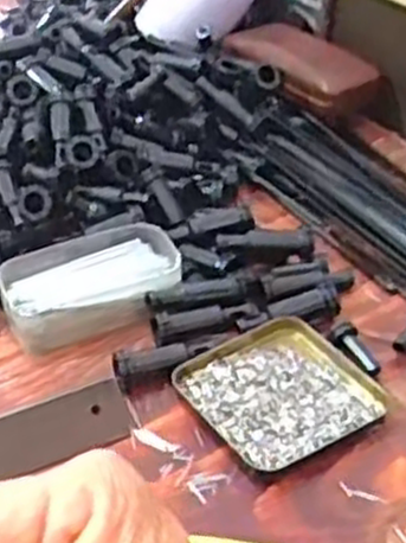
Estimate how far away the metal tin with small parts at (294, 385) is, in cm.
52.8
